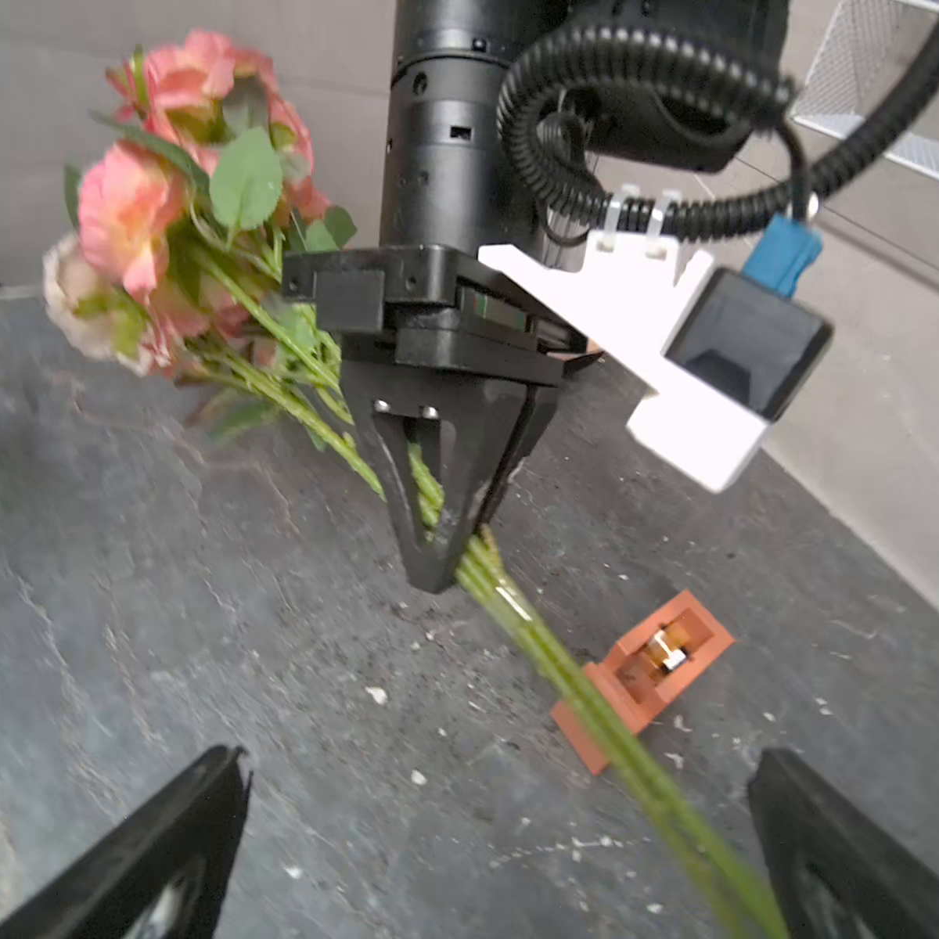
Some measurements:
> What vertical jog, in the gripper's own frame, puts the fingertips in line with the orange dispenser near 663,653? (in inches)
6.0 in down
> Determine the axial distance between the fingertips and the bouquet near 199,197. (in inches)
7.3 in
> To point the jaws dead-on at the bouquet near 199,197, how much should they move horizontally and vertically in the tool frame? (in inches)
5.3 in left / 3.4 in up
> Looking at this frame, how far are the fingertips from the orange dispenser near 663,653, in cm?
25.8 cm
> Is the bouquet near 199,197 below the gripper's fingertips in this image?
no
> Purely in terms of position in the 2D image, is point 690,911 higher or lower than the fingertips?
lower
